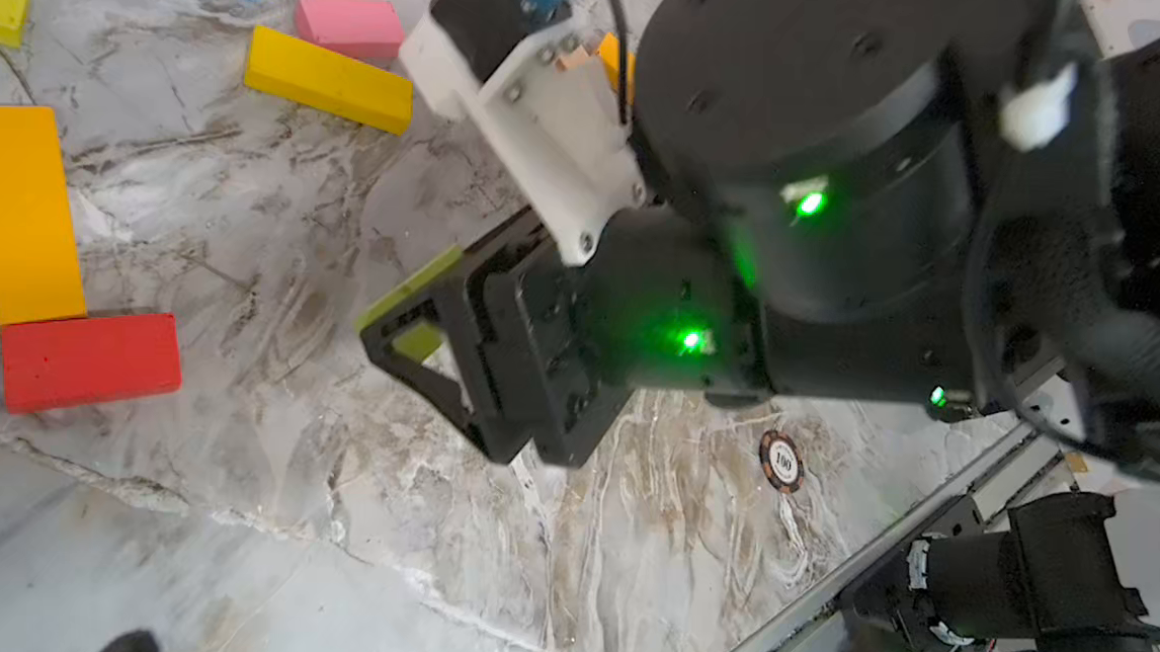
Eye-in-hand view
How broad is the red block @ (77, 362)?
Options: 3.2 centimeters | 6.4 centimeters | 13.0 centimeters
3.2 centimeters
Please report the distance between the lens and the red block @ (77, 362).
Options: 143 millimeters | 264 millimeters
264 millimeters
